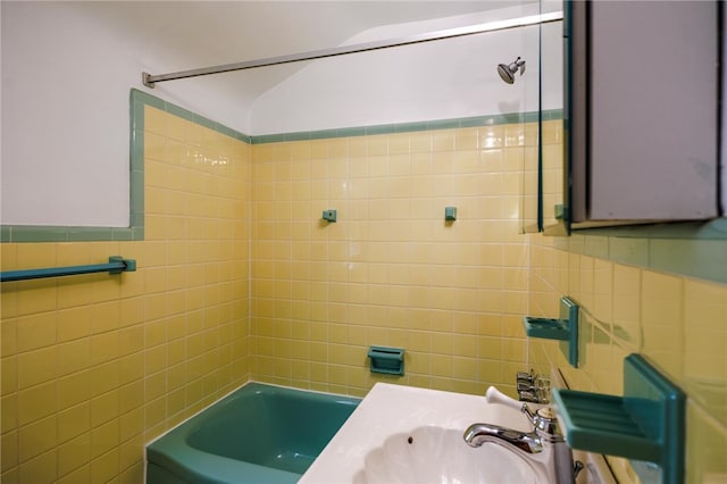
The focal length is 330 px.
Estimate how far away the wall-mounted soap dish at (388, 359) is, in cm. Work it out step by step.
Opposite edges: (368, 361), (404, 361)
Physical size ≈ 19.1 cm
Size in the image = 404 - 368 = 36 px
Depth = focal length * physical size / size in the image = 330 * 19.1 / 36 = 175.1 cm
